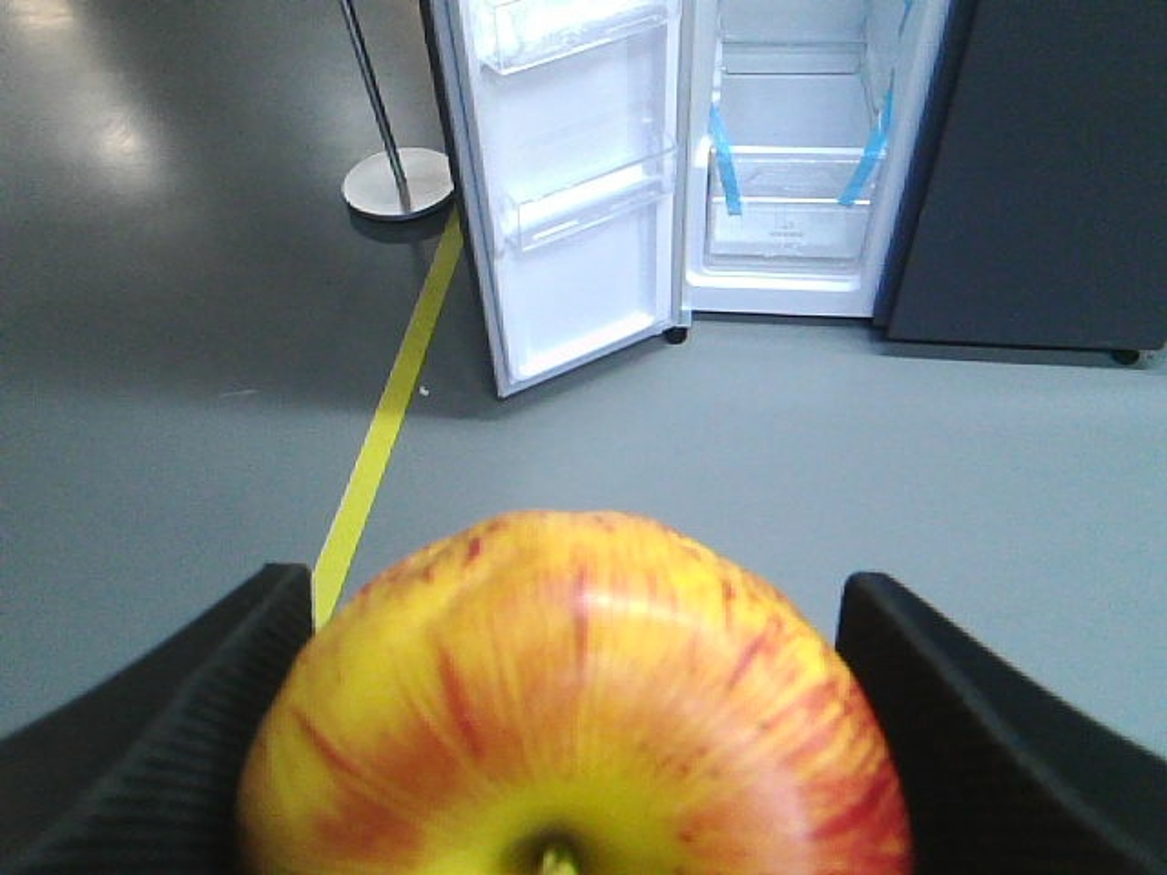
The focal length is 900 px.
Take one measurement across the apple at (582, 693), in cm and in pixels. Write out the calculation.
True size ~ 6.0 cm
Endpoints: (279, 693), (861, 693)
Size in the image = 861 - 279 = 582 px
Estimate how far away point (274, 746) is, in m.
0.088
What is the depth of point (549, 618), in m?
0.087
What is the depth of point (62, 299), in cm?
194.7
